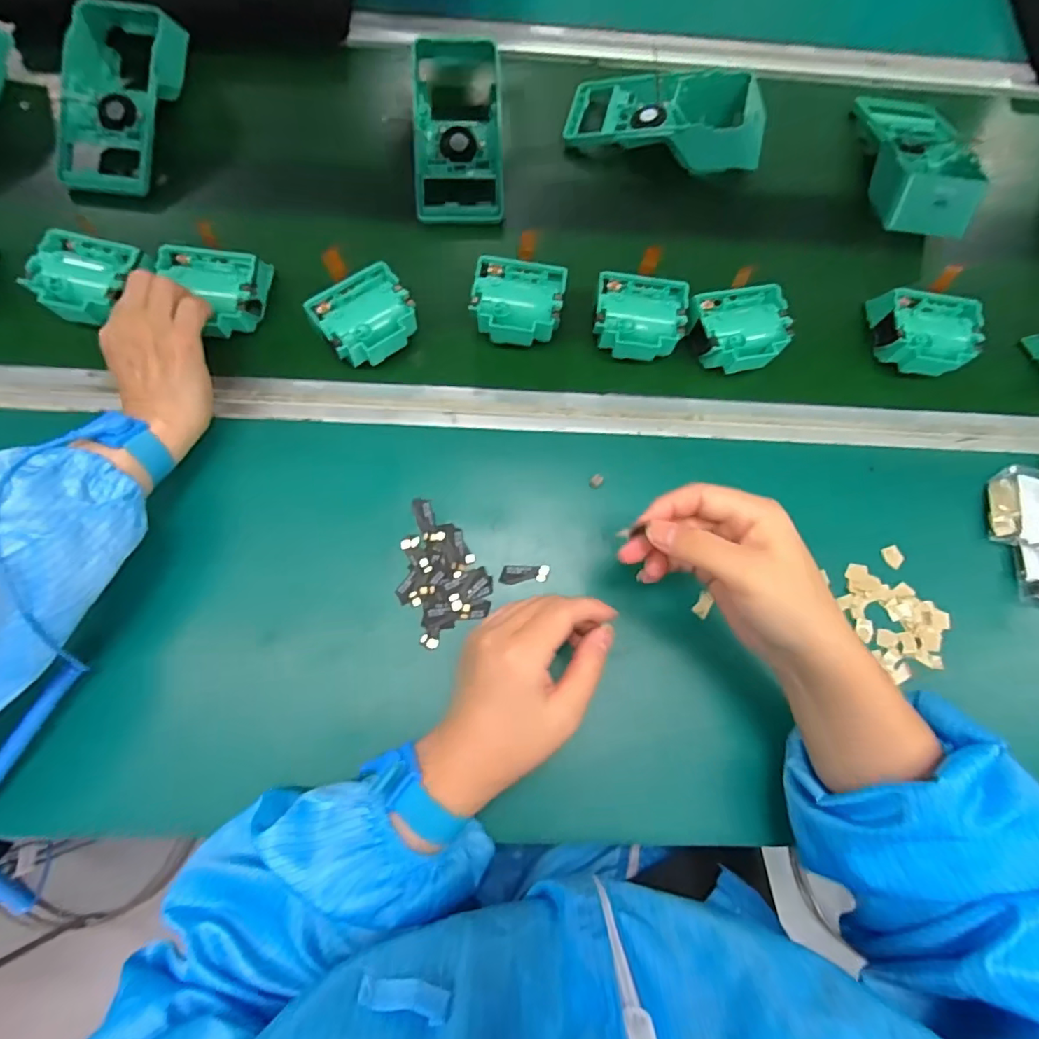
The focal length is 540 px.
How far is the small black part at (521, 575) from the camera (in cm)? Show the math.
Endpoints: (500, 575), (548, 575)
Real span ≈ 3.7 cm
Span in the image = 548 − 500 = 48 px
Distance from the camera = focal length × real span ÷ span in the image = 540 × 3.7 ÷ 48 = 41.6 cm
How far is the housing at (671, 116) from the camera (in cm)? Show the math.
Endpoints: (563, 128), (766, 126)
Real span ≈ 19.9 cm
Span in the image = √((766 − 563)² + (128 − 126)²) = 203 px
Distance from the camera = focal length × real span ÷ span in the image = 540 × 19.9 ÷ 203 = 52.9 cm
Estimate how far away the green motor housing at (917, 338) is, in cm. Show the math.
Endpoints: (867, 326), (984, 326)
Real span ≈ 10.2 cm
Span in the image = 984 − 867 = 117 px
Distance from the camera = focal length × real span ÷ span in the image = 540 × 10.2 ÷ 117 = 47.1 cm
